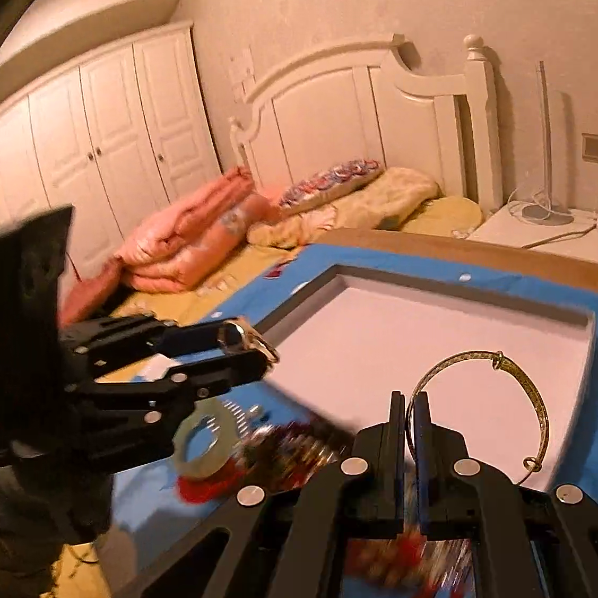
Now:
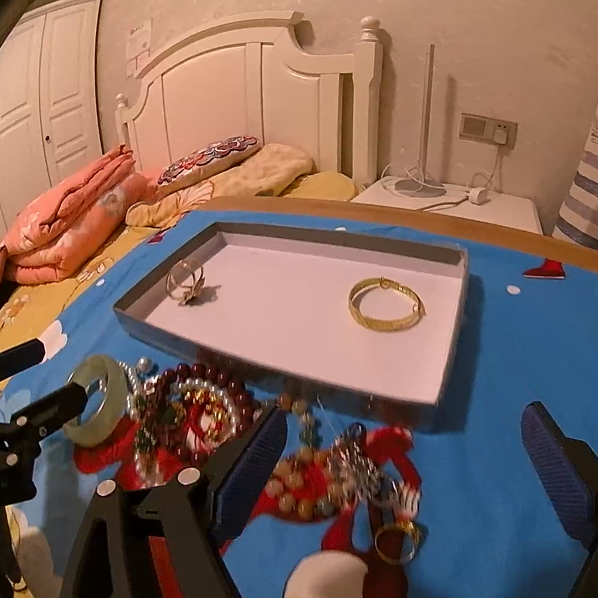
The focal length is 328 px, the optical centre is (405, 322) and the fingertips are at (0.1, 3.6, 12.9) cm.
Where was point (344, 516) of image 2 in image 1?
[426, 591]
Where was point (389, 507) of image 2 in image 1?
[470, 594]
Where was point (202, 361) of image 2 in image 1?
[314, 420]
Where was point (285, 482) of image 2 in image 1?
[378, 552]
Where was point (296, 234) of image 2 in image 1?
[419, 283]
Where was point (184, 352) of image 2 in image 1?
[298, 408]
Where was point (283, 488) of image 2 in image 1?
[375, 557]
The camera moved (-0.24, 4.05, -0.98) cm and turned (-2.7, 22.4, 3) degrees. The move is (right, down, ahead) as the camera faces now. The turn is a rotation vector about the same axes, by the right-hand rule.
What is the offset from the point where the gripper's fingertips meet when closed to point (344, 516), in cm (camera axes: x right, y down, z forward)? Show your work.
Same point in image 1: (426, 591)
Lens distortion: too large to triangulate
Depth: about 14.6 cm
Right of the camera: about -3.2 cm
Down from the camera: about 10.0 cm
Offset = (right, down, depth) - fingertips = (-3.2, 10.0, 14.6) - (0.1, 3.6, 12.9) = (-3.3, 6.4, 1.7) cm
Would closing now pinch that exact spot? no
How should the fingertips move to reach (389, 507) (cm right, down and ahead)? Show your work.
Same point in image 1: (470, 594)
Lens distortion: too large to triangulate
Depth: about 15.2 cm
Right of the camera: about -0.9 cm
Down from the camera: about 9.6 cm
Offset = (right, down, depth) - fingertips = (-0.9, 9.6, 15.2) - (0.1, 3.6, 12.9) = (-1.0, 6.0, 2.3) cm
Would closing now pinch that exact spot? no
